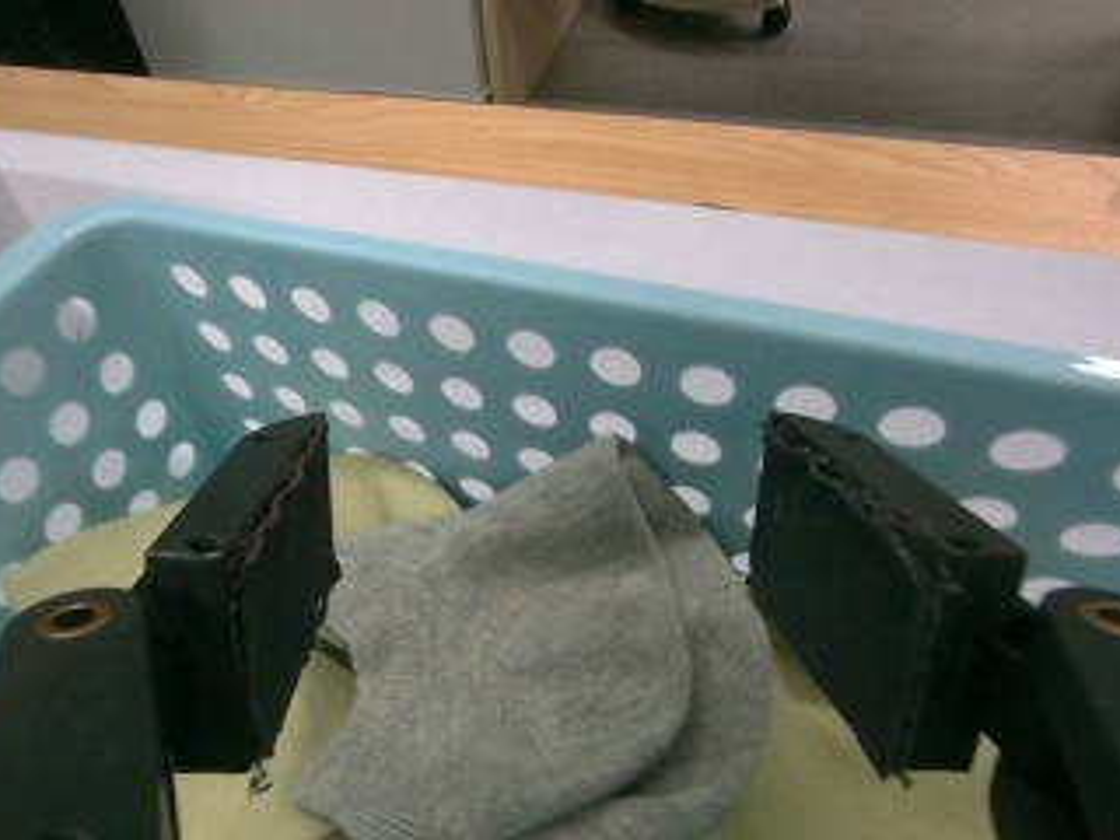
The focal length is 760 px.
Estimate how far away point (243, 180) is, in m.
0.312
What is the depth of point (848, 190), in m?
0.292
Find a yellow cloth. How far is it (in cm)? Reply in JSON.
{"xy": [820, 796], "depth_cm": 13.0}
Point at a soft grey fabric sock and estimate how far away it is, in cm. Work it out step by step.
Pixel: (505, 621)
Edges: (349, 721), (675, 593)
Apparent size = √((675 - 349)² + (721 - 593)²) = 350 px
True size ≈ 6.3 cm
Depth = focal length · true size / apparent size = 760 · 6.3 / 350 = 13.7 cm
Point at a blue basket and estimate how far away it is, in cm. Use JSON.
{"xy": [166, 323], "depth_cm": 16.7}
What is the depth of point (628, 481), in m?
0.137
